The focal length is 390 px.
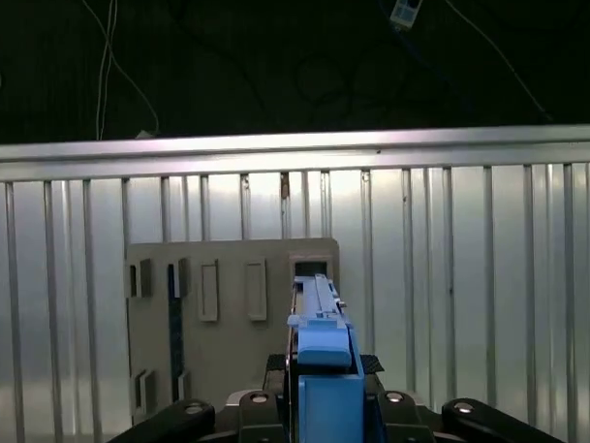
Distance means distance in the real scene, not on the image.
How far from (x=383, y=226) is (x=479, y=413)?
0.281 metres

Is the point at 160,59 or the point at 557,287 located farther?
the point at 160,59

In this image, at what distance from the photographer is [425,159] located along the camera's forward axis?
378mm

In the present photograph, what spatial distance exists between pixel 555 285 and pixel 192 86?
3.770 feet

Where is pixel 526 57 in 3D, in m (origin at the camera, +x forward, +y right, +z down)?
(1.202, 0.729, -0.516)

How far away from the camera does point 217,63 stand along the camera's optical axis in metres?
1.227

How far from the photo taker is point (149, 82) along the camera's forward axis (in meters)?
1.236

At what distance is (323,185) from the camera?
38.4cm

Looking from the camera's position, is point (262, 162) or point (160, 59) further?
point (160, 59)

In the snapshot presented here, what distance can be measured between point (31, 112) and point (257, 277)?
127.8 cm

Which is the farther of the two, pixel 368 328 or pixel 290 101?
pixel 290 101

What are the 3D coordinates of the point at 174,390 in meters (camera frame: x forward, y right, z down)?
(0.357, -0.112, 0.158)

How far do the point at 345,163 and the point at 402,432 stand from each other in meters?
0.306

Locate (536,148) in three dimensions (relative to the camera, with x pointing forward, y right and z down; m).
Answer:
(0.375, 0.237, -0.071)

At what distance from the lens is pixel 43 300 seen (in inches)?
15.23

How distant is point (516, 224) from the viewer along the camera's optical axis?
1.240 feet

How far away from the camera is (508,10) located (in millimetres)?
1200

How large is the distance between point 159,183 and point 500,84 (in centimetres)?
119.8

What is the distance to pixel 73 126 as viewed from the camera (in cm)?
124.7

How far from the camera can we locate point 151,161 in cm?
38.4

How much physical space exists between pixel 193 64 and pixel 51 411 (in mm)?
1096
